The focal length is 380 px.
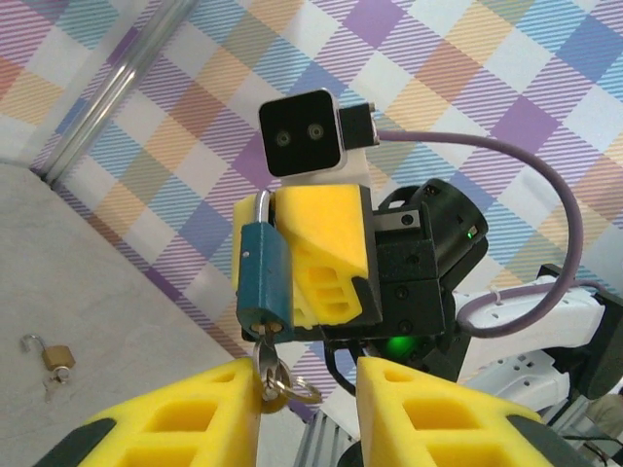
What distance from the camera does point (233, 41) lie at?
77.5 cm

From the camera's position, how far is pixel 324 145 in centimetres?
20.1

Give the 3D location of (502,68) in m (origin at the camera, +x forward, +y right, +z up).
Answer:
(0.700, 0.364, 0.308)

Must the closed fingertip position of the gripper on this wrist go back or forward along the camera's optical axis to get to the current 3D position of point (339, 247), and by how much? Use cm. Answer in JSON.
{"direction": "forward", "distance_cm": 2.8}

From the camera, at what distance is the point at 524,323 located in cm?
31.1

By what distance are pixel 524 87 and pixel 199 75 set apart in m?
0.63

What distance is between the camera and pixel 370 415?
0.256ft

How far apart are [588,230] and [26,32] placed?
3.272ft

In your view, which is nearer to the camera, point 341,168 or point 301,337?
point 301,337

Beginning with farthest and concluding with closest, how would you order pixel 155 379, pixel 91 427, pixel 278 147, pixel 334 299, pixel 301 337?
pixel 155 379 → pixel 278 147 → pixel 301 337 → pixel 334 299 → pixel 91 427

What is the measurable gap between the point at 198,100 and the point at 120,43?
18.3 cm

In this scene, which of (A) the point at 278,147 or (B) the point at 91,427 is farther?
(A) the point at 278,147

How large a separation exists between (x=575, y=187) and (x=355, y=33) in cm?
49.8

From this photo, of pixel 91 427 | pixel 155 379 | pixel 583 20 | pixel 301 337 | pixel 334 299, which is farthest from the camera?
pixel 583 20

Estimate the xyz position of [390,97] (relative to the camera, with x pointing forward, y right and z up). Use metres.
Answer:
(0.728, 0.162, 0.262)

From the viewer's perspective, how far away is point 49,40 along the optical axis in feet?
2.08

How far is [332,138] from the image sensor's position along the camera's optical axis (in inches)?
7.85

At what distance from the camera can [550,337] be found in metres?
0.35

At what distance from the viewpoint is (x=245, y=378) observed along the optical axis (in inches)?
3.09

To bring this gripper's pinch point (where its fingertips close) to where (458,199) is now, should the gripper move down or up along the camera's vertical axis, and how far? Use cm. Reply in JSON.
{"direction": "up", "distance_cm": 5.8}

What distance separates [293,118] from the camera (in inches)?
7.93

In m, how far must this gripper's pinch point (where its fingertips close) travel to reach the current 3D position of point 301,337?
0.07

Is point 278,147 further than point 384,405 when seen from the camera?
Yes

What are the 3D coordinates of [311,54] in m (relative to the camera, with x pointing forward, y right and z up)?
(0.751, 0.012, 0.355)

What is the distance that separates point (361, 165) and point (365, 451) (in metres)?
0.15

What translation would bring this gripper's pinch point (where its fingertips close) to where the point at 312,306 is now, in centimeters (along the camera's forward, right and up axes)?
(4.7, 0.2, 0.9)

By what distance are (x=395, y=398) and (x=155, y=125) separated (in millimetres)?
838
